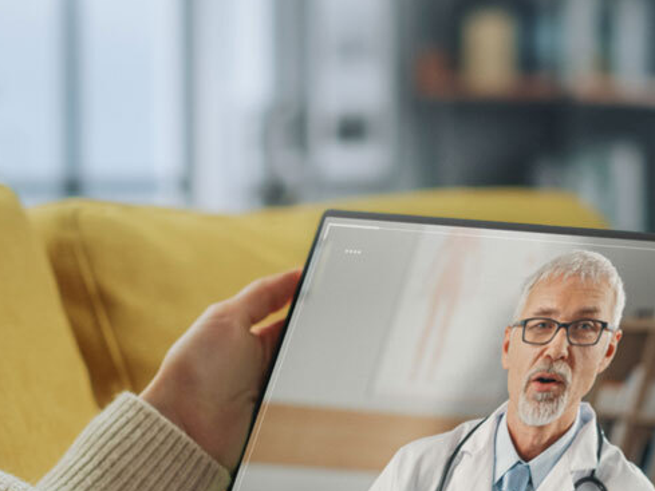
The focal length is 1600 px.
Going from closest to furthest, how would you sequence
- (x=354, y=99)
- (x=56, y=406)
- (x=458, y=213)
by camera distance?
(x=56, y=406), (x=458, y=213), (x=354, y=99)

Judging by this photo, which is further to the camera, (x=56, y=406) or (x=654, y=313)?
(x=56, y=406)

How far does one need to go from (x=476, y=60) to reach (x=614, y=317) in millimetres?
4184

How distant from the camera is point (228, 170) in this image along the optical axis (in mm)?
4748

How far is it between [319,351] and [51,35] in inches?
136

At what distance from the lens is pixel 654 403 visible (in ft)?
3.08

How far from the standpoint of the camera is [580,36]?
497cm

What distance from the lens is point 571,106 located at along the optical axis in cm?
498

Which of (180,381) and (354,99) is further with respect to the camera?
(354,99)

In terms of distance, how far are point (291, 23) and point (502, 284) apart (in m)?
3.90

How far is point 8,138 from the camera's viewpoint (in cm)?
424

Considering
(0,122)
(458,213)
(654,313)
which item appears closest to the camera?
(654,313)

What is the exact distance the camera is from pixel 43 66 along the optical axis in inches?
172

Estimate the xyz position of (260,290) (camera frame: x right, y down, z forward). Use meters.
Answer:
(-0.05, 0.03, 1.13)

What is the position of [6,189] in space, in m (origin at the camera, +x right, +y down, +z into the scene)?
(-0.28, -0.05, 1.39)

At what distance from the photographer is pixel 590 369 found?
3.14 ft

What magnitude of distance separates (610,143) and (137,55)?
1.46 m

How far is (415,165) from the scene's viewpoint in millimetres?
5156

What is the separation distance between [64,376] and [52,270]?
154 millimetres

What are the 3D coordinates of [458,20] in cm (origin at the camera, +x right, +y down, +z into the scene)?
(42, -71, 516)

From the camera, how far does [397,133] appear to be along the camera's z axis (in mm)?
5114

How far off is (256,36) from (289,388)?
379cm

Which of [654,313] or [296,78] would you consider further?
[296,78]
